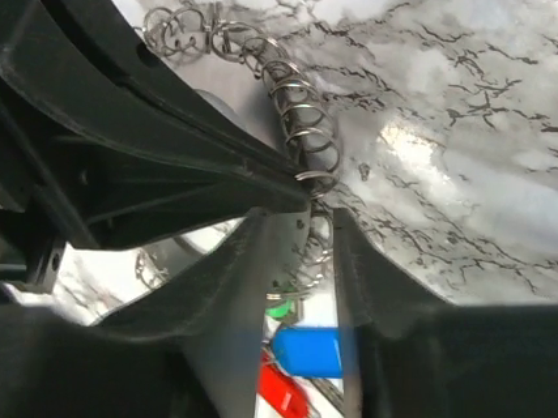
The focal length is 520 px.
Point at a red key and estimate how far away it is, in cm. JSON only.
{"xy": [281, 391], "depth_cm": 24.3}
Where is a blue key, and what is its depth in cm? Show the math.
Location: (307, 352)
Opposite edges: (307, 327), (307, 376)
Apparent span = 376 - 327 = 49 px
Real span: about 2.2 cm
Distance = focal length * real span / apparent span = 520 * 2.2 / 49 = 23.3 cm
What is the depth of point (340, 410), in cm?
22.8
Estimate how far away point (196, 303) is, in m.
0.08
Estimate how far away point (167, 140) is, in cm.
15.4
